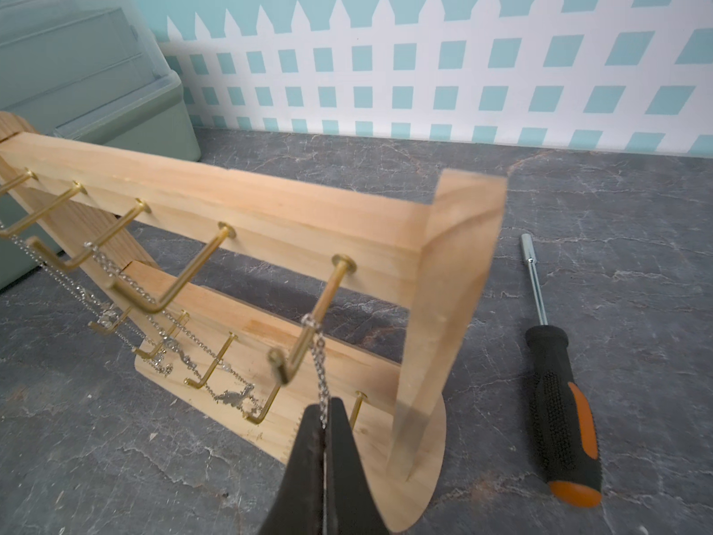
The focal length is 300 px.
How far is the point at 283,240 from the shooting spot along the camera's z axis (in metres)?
0.083

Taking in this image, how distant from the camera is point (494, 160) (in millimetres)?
406

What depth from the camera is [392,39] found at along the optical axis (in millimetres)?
408

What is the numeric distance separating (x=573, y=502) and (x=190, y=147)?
526mm

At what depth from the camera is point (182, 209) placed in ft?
0.306

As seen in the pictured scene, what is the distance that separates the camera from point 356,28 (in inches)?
16.04

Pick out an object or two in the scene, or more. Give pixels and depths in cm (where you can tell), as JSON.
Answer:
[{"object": "necklace", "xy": [319, 365]}, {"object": "jewelry display stand", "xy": [272, 216], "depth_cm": 7.8}]

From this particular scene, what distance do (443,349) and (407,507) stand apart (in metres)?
0.158

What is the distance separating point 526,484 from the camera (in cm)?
19.7

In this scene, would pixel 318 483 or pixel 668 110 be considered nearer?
pixel 318 483

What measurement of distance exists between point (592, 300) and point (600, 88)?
0.926 ft

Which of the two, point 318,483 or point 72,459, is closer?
point 318,483

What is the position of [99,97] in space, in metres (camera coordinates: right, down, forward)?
(-0.311, -0.192, 0.320)

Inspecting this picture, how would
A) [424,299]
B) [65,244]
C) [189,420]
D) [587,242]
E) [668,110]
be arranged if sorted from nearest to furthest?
[424,299] → [65,244] → [189,420] → [587,242] → [668,110]

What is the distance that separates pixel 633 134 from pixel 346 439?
0.533m

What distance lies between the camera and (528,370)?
23.9 cm

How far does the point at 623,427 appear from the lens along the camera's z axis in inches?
8.46

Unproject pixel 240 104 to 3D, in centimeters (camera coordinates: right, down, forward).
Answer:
(-21.7, -28.3, 52.8)
